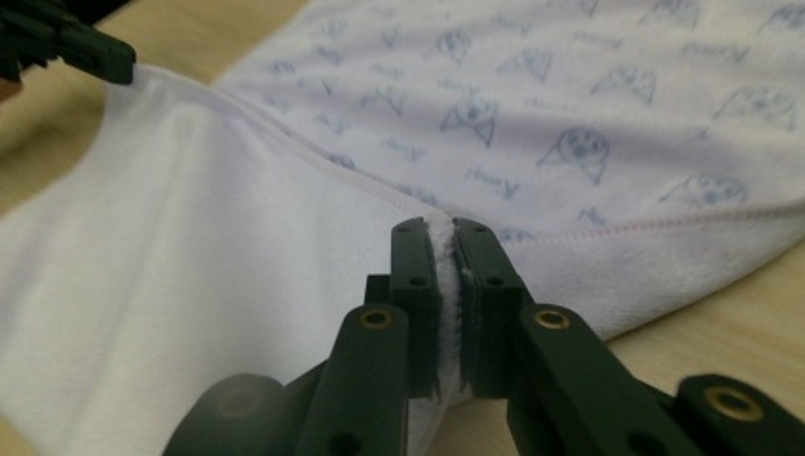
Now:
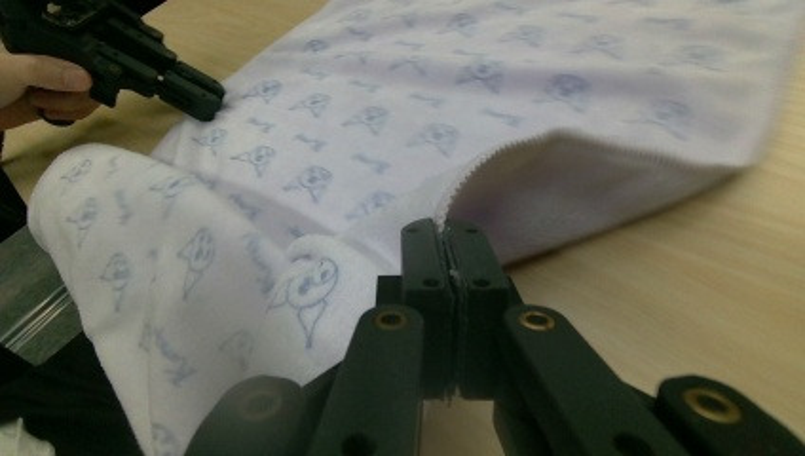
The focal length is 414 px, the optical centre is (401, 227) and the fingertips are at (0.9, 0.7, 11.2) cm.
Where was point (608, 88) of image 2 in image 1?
[635, 150]
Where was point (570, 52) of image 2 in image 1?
[586, 90]
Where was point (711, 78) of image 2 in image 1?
[776, 142]
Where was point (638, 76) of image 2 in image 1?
[677, 134]
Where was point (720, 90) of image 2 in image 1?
[786, 162]
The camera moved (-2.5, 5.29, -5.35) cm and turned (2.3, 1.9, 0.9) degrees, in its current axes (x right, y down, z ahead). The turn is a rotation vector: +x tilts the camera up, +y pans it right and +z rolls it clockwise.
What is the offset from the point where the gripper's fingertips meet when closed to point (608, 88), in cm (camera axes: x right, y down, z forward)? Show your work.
Match in image 1: (635, 150)
Lens distortion: small
Corrected for the turn = (635, 150) rotated by (-2.3, -1.9, -0.9) degrees = (615, 165)
Parallax in y = 165 - 88 = 77 px
Pixels from centre = 165 - 227 = -62 px
Depth = (focal length * move down - pixels from centre * move ahead) / parallax = (414 * 5.29 - (-62) * (-5.35)) / 77 = (2190.06 - 331.7) / 77 = 1858.36 / 77 = 24.1 cm
Right of the camera = (x - centre x) * depth / focal length = (608 - 401) * 24.1 / 414 = 12.1 cm
Down from the camera = (y - centre y) * depth / focal length = (88 - 227) * 24.1 / 414 = -8.1 cm
Offset = (right, down, depth) - fingertips = (12.1, -8.1, 24.1) - (0.9, 0.7, 11.2) = (11.2, -8.8, 12.9) cm
Is that point where the fingertips would close? no
